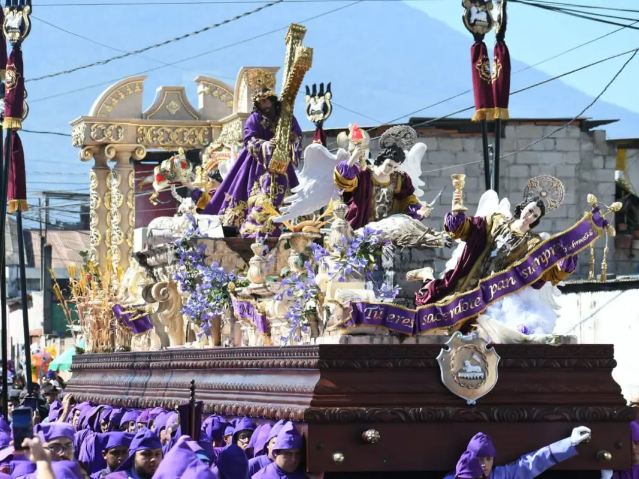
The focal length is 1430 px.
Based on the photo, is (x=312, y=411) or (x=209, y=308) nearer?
(x=312, y=411)

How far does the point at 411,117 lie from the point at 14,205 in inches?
322

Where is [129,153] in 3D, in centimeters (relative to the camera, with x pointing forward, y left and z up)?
(2258, 301, 136)

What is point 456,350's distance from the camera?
28.3ft

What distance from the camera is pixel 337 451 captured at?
8361 mm

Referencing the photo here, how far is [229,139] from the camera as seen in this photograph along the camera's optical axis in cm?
2047

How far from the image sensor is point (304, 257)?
12.7m

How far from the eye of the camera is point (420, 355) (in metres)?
8.62

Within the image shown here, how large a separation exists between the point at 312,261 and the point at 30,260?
42.2m

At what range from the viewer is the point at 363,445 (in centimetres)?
844

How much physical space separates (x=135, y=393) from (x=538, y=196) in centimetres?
494

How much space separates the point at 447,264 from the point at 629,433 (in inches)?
94.3

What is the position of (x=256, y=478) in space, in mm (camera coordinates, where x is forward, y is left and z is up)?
(7954, 354, -1334)

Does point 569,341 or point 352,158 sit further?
point 352,158

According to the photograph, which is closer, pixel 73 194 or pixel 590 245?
pixel 590 245

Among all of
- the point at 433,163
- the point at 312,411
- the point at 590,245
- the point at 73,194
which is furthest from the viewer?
the point at 73,194

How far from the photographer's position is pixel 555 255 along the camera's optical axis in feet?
32.0

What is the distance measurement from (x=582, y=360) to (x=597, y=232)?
3.74ft

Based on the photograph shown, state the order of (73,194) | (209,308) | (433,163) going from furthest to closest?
(73,194) > (433,163) > (209,308)

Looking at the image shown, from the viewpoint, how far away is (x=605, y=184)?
23187 millimetres

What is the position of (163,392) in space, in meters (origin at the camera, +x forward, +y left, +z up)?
(12.34, 1.35, -1.32)

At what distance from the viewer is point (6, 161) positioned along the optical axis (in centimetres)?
1653

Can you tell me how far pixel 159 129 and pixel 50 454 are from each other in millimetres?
17001
